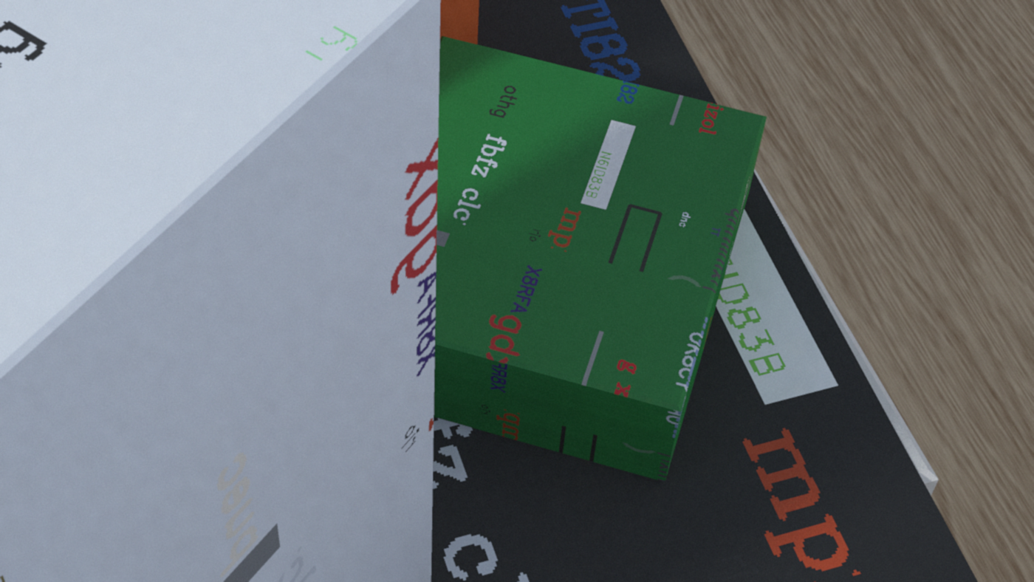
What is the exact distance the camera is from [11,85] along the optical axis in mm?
198

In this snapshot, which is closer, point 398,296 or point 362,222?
point 362,222

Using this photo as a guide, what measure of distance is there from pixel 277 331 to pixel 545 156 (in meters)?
0.161

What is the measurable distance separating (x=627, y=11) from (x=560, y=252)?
0.111 m

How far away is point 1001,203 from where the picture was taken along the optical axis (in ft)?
5.012

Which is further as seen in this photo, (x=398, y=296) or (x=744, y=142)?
(x=744, y=142)

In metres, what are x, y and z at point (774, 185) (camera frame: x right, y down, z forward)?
(0.231, -0.094, 1.528)

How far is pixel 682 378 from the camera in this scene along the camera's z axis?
0.341 m

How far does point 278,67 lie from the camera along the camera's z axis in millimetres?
201

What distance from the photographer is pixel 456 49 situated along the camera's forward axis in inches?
15.53

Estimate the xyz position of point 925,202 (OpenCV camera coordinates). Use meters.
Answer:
(0.365, -0.079, 1.524)

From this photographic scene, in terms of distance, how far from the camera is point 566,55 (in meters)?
0.435

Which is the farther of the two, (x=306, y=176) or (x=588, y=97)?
(x=588, y=97)

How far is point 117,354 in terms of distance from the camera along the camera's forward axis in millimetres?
191

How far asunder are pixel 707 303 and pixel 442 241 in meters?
0.057

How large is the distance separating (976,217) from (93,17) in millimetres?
1390

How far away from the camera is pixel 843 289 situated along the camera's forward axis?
1.459 metres
